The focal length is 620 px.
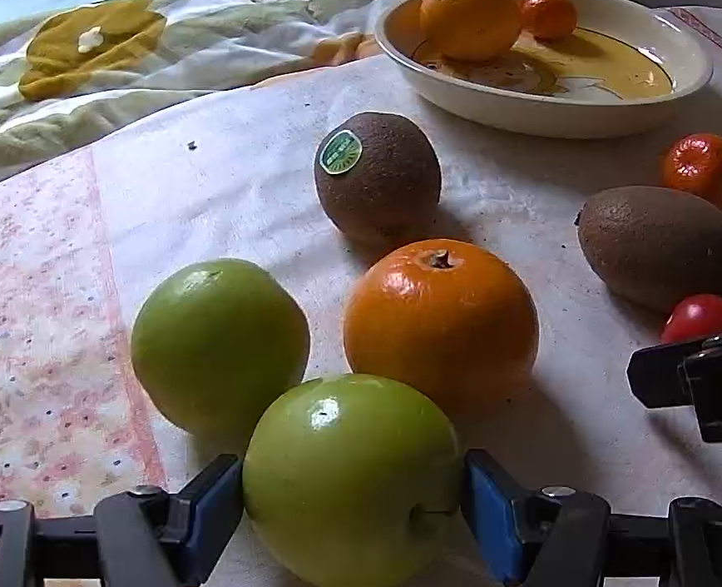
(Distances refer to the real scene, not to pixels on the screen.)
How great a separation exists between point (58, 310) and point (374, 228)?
0.445 ft

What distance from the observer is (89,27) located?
2.823 ft

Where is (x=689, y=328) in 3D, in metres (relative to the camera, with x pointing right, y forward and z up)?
(0.105, 0.178, -0.010)

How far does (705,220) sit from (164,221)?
0.228 meters

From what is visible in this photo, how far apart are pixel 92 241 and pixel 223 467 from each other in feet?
0.594

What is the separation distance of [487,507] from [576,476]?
0.221 feet

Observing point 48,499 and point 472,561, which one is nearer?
point 472,561

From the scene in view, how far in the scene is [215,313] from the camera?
0.169 metres

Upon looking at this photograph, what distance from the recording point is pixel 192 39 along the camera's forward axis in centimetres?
79.4

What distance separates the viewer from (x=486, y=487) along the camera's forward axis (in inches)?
4.66

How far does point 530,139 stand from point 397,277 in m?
0.166

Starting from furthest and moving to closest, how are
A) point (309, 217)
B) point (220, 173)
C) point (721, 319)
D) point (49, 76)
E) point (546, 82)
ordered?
point (49, 76), point (546, 82), point (220, 173), point (309, 217), point (721, 319)

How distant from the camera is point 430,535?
128mm

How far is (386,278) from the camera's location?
0.579 ft

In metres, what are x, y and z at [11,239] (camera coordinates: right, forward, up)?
(-0.178, 0.280, 0.030)

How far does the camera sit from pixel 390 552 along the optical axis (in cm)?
12.3

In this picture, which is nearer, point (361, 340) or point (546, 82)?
point (361, 340)

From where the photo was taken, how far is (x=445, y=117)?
0.320m

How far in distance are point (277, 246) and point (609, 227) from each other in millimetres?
132

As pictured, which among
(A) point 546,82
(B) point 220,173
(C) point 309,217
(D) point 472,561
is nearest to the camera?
(D) point 472,561

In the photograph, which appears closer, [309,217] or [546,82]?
[309,217]

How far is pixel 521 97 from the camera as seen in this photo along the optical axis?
26.2 cm

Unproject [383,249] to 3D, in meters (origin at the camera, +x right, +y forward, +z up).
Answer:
(0.009, 0.248, 0.018)
